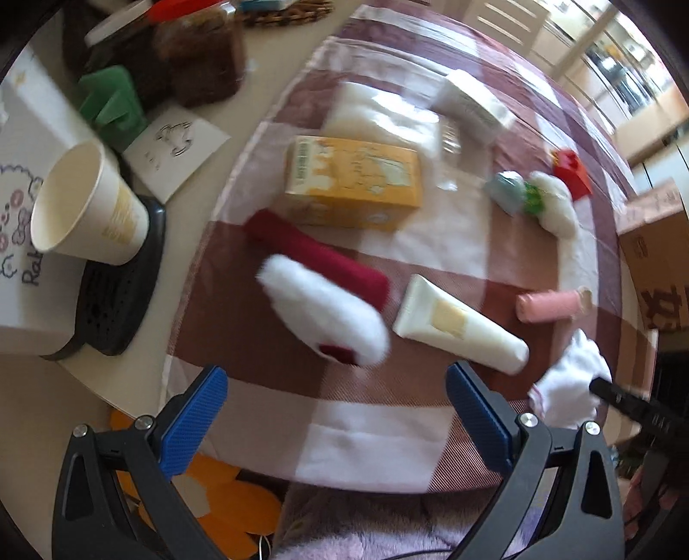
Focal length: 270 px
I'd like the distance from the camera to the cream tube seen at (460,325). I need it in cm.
16.2
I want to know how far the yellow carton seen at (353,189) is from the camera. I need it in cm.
14.1
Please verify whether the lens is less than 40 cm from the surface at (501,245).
yes
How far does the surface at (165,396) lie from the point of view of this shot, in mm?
152
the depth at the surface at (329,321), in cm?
11.9
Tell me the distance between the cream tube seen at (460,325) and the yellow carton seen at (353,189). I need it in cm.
11.0
